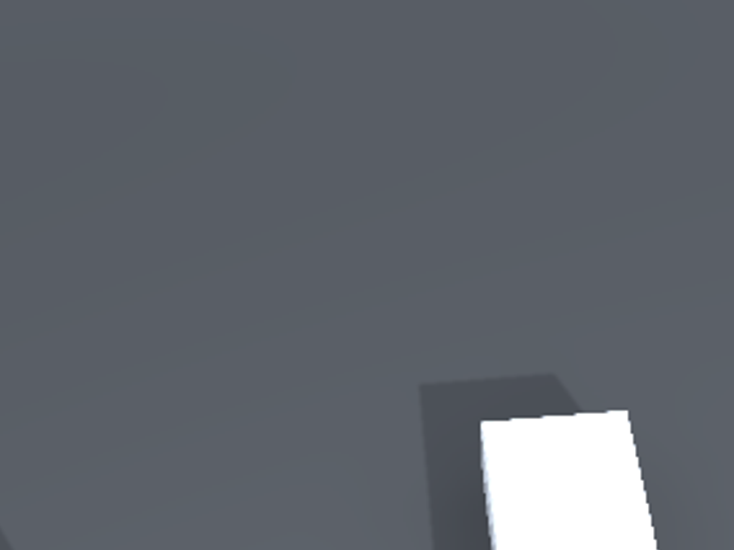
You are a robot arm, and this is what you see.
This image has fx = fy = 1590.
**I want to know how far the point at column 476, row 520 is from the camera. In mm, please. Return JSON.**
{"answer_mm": 355}

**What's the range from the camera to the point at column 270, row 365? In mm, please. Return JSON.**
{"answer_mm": 397}

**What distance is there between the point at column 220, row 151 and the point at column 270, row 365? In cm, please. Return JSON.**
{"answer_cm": 9.2}

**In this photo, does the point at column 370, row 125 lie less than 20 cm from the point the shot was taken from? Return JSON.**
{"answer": false}

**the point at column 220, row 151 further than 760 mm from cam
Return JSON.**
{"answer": false}

